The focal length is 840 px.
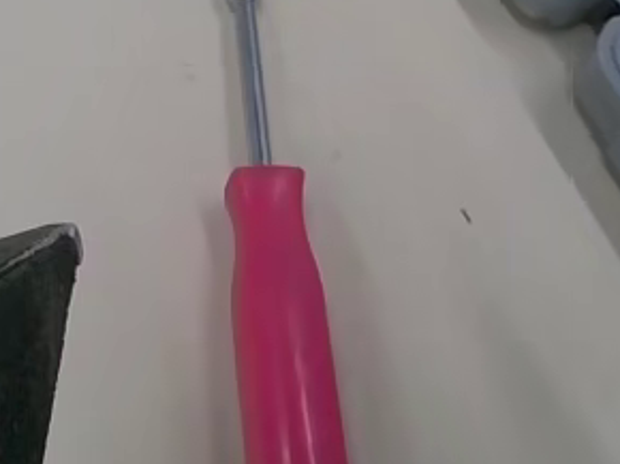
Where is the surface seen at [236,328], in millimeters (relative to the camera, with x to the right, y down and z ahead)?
(-16, 20, 180)

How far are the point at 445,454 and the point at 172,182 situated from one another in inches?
3.45

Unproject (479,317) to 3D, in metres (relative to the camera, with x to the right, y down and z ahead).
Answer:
(0.040, 0.020, 0.201)

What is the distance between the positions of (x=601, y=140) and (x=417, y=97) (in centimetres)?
5.2

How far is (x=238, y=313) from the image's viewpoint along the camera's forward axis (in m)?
0.180

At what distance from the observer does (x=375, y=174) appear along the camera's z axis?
0.690 feet

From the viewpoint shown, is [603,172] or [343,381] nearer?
[343,381]

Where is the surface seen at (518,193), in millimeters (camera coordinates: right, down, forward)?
(53, -10, 215)

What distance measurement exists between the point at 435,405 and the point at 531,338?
30 millimetres

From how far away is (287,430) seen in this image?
0.168 meters

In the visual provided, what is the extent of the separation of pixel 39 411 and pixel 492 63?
0.570 feet

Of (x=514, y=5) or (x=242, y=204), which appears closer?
(x=242, y=204)

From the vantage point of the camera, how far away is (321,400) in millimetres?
173

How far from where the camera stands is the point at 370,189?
8.21 inches

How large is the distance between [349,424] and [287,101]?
0.265ft

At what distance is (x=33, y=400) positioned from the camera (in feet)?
0.283

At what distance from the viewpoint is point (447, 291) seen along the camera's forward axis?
202 millimetres

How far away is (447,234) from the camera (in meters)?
0.208

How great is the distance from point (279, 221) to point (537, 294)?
0.068m

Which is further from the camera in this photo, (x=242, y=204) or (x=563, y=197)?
(x=563, y=197)

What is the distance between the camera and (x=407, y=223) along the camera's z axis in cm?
20.7
